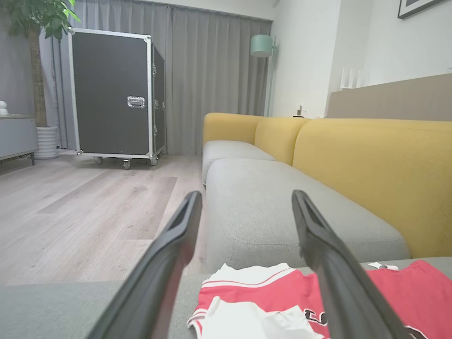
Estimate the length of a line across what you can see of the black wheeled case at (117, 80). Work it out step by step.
Real size ≈ 117.4 cm
Edges: (110, 157), (122, 32)
Size in pixels = √((122 - 110)² + (157 - 32)²) = 126 px
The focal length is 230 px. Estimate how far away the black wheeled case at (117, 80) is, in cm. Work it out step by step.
Depth = focal length × real size / size in pixels = 230 × 117.4 / 126 = 214.3 cm
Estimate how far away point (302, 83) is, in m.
2.228
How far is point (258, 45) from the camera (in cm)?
284.4
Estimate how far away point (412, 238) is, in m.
0.695
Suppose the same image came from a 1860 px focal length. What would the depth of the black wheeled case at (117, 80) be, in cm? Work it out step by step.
Depth = focal length × real size / size in pixels = 1860 × 117.4 / 126 = 1733.0 cm
